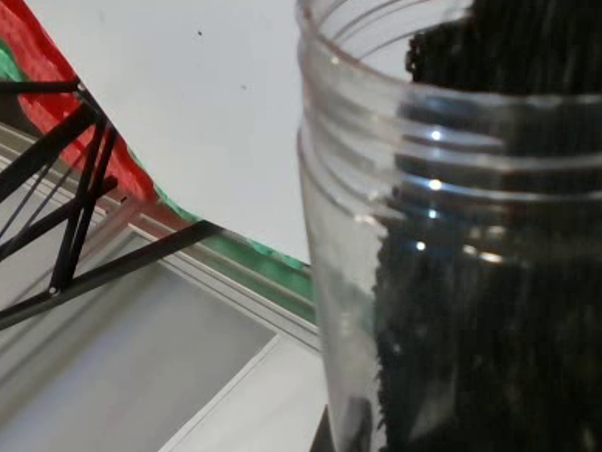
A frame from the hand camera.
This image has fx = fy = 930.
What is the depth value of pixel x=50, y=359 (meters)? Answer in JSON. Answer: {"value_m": 1.050}
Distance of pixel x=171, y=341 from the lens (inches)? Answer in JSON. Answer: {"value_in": 39.0}
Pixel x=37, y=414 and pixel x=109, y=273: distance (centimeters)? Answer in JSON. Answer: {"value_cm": 29.0}
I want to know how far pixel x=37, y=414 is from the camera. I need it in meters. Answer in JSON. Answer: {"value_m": 0.990}
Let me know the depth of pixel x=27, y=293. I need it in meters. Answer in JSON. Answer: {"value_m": 1.162}
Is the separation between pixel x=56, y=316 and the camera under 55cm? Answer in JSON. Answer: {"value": false}
